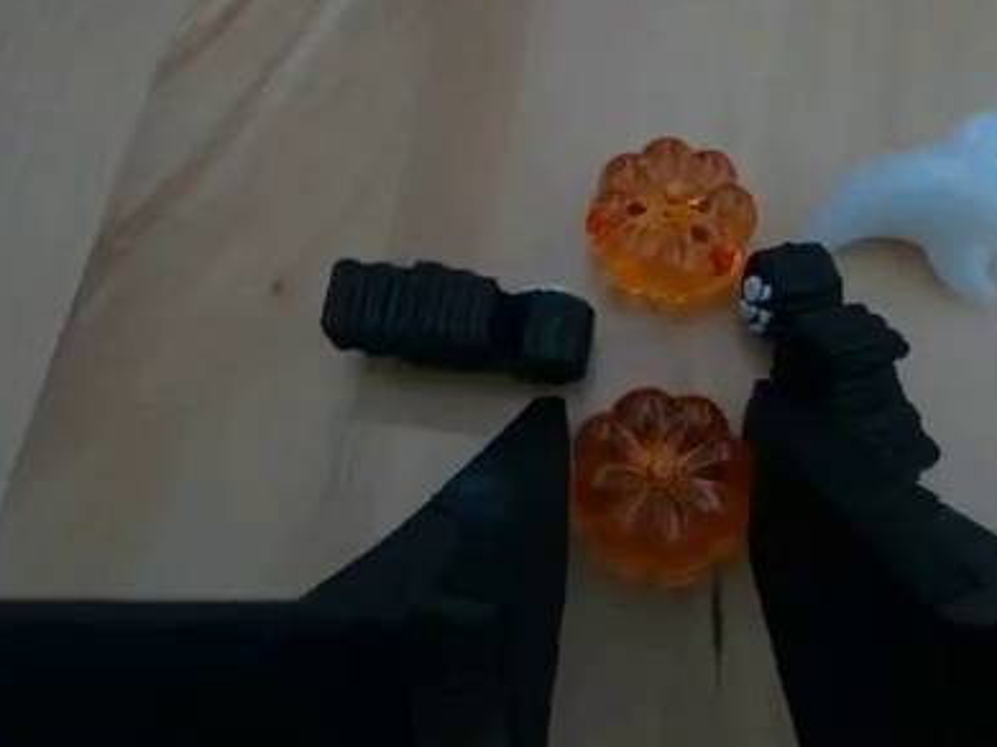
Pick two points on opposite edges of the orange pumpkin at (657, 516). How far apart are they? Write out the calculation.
True span ≈ 2.3 cm
Opposite edges: (653, 584), (667, 392)
Apparent span = √((667 - 653)² + (584 - 392)²) = 193 px
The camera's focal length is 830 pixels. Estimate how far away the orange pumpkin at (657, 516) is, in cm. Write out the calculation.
Depth = focal length × true span / apparent span = 830 × 2.3 / 193 = 9.9 cm
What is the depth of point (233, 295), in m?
0.120
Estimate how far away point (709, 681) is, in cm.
10.0
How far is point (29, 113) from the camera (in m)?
0.132
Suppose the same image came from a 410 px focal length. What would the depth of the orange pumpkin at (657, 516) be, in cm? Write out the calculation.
Depth = focal length × true span / apparent span = 410 × 2.3 / 193 = 4.9 cm
